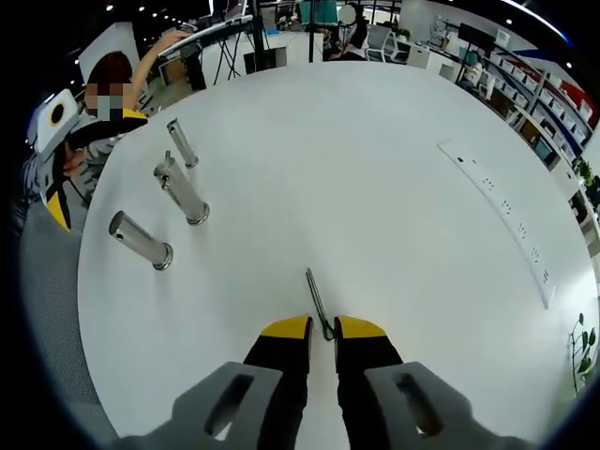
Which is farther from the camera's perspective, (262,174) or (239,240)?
(262,174)

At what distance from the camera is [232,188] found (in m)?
0.189

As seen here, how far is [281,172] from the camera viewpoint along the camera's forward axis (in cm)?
19.9

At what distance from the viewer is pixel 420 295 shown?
0.449 ft

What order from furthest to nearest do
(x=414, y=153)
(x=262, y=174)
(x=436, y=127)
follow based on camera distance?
(x=436, y=127) > (x=414, y=153) > (x=262, y=174)

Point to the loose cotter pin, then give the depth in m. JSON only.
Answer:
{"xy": [316, 299], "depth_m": 0.138}

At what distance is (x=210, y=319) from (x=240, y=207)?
10.4 cm

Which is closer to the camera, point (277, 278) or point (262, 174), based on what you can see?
point (277, 278)

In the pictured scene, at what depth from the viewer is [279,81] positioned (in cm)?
34.8

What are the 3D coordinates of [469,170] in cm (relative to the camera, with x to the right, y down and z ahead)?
(23.2, -8.7, 21.4)

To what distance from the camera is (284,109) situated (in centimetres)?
27.1

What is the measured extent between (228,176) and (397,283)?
0.197 metres

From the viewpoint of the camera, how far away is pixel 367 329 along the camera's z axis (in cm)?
8.8

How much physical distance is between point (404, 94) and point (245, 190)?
0.409 metres

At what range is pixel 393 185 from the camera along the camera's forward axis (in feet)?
0.629

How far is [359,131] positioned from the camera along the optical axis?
238 millimetres

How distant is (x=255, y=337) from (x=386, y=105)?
15.25 inches

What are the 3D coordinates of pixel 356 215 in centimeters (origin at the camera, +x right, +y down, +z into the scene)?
(4.0, -1.2, 17.3)
